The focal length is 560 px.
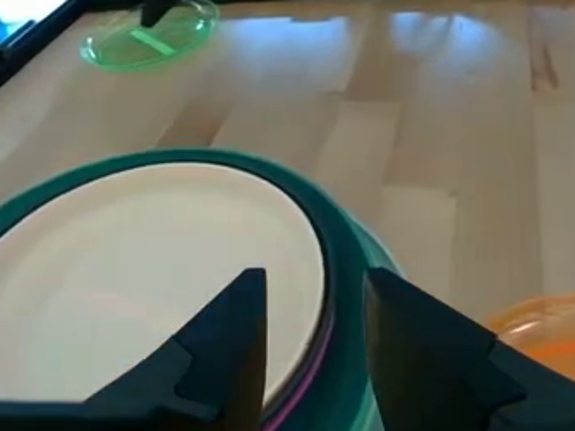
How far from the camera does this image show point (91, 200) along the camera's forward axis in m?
0.32

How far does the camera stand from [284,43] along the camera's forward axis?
528 mm

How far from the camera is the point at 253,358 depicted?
3.06 inches

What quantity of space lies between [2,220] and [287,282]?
0.588ft

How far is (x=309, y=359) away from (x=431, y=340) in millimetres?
149

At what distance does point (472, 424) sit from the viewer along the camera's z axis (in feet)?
0.21

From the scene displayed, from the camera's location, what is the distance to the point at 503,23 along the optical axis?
48.9 centimetres

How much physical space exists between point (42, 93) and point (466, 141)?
0.41 metres

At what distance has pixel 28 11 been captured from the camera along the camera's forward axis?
9.833 feet

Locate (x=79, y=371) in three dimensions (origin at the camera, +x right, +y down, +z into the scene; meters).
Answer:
(-0.093, 0.070, 0.247)

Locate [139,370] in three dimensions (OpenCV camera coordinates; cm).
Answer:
(-1.7, 1.8, 6.5)

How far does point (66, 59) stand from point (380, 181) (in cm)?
40.6

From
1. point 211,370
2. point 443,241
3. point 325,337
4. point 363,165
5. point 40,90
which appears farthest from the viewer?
point 40,90

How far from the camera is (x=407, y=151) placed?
384 mm

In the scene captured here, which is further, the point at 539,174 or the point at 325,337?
the point at 539,174

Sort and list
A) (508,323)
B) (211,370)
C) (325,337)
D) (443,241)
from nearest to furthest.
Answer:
(211,370)
(325,337)
(508,323)
(443,241)

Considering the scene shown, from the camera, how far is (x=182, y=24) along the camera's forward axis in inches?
23.40

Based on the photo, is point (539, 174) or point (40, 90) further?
point (40, 90)

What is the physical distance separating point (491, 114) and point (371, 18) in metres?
0.19

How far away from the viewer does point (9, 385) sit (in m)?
0.24

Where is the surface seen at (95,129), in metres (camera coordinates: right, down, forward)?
(-0.167, -0.075, 0.472)

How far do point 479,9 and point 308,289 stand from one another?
38.7cm

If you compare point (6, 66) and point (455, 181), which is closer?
point (455, 181)
